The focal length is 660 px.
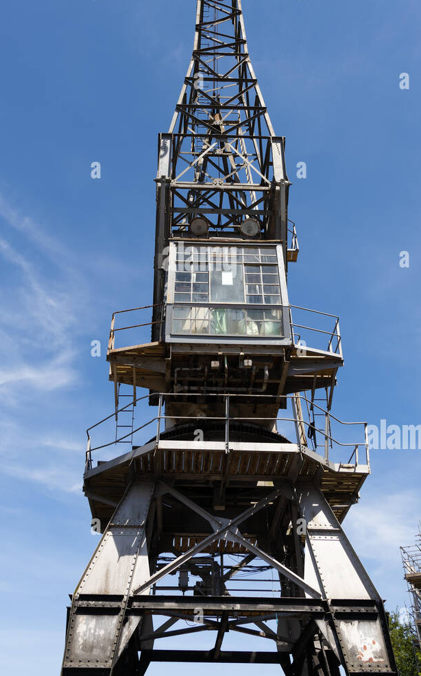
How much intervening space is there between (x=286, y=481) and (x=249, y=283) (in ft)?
17.0

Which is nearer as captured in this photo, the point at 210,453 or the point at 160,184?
the point at 210,453

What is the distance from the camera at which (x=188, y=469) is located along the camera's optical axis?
16.5 meters

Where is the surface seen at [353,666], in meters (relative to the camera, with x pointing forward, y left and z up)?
(13.60, -2.82, -6.47)

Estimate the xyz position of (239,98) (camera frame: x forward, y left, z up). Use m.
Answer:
(25.17, -1.14, 9.32)

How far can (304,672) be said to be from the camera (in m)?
18.2

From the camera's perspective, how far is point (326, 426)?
1763cm

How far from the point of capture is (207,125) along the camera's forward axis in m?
23.6

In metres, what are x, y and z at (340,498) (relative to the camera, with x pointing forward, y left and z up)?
(18.27, -3.51, -4.32)

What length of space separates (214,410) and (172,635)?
5618 millimetres

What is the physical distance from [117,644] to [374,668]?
512 centimetres

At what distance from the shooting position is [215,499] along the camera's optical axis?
18.1 m

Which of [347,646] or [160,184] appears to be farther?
[160,184]

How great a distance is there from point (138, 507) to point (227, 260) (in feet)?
22.4

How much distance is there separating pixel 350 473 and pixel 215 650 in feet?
18.6

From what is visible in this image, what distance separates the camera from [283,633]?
18754 mm

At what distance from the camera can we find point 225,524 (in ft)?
51.8

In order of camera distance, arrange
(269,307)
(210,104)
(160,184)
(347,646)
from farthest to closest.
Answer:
(210,104)
(160,184)
(269,307)
(347,646)

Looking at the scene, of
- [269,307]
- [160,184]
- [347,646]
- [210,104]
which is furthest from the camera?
[210,104]

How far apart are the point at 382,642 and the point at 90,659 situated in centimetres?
588

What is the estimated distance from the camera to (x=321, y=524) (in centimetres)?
1590

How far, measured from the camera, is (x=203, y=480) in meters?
16.9

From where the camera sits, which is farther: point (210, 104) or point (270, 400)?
point (210, 104)
